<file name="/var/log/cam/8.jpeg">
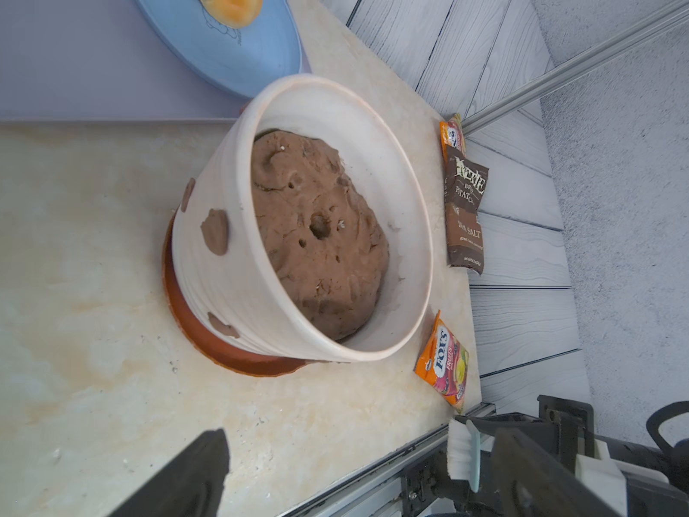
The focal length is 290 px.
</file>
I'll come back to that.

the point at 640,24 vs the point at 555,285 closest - the point at 640,24
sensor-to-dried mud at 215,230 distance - 17.1 cm
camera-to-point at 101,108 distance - 25.8 cm
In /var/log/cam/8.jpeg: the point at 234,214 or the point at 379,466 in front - the point at 234,214
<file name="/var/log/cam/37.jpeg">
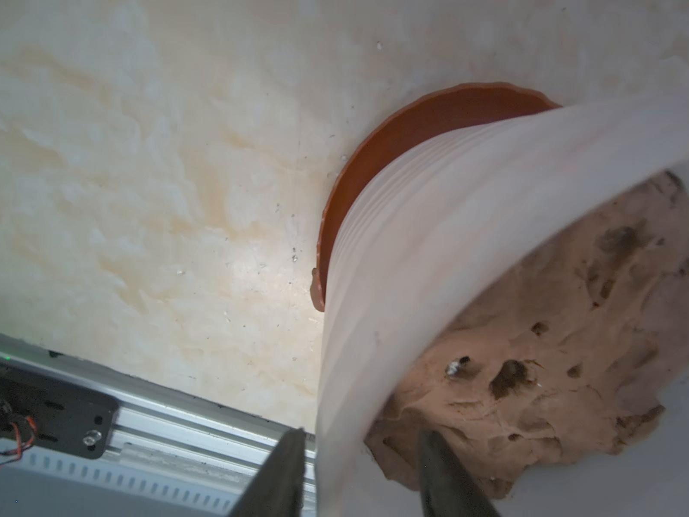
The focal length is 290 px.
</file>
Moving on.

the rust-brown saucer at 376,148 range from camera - 18.8 cm
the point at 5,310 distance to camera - 23.1 cm
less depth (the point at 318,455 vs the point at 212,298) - the point at 318,455
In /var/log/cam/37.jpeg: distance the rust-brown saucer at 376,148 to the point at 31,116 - 21.6 cm
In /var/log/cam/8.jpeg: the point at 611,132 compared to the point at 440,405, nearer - the point at 440,405
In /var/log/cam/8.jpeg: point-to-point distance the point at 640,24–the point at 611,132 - 24.9 cm
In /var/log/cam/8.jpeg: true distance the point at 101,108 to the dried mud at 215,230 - 19.1 cm
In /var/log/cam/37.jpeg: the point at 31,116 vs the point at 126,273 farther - the point at 126,273
